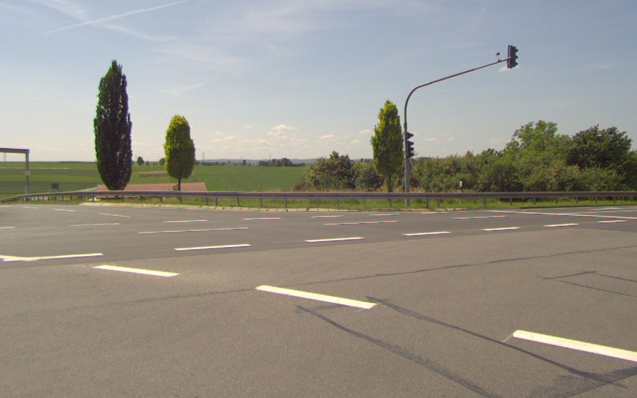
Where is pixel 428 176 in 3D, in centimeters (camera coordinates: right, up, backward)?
(786, 158, -3581)

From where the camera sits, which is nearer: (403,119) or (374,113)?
(403,119)

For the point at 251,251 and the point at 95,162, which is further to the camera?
the point at 95,162

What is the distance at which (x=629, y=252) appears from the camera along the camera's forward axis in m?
9.71

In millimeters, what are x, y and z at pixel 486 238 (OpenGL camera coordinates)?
(3784, -846, -11393)

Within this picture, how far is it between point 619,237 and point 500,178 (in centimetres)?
2926

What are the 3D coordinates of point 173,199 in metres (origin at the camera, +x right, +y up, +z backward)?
(-8.21, -0.01, -27.35)

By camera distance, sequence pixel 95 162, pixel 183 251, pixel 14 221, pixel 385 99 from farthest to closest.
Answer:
pixel 95 162 > pixel 385 99 > pixel 14 221 > pixel 183 251

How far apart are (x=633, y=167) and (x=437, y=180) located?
1767 cm

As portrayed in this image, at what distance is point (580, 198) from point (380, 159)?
1301 centimetres

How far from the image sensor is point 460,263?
8.13 metres

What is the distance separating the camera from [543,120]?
57.1 meters

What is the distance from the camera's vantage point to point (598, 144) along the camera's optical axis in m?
38.4

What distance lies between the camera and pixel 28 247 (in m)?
9.24

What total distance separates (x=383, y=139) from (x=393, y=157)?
4.70 ft

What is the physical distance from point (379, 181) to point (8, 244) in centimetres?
2921

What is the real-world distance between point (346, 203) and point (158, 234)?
14170 millimetres

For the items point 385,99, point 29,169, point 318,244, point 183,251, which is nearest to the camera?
point 183,251

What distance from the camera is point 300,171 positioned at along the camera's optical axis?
4210 centimetres

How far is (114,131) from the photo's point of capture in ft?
129

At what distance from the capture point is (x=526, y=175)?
38499mm

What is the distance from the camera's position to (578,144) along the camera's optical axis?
40.5 metres

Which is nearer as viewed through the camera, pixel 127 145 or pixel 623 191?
pixel 623 191
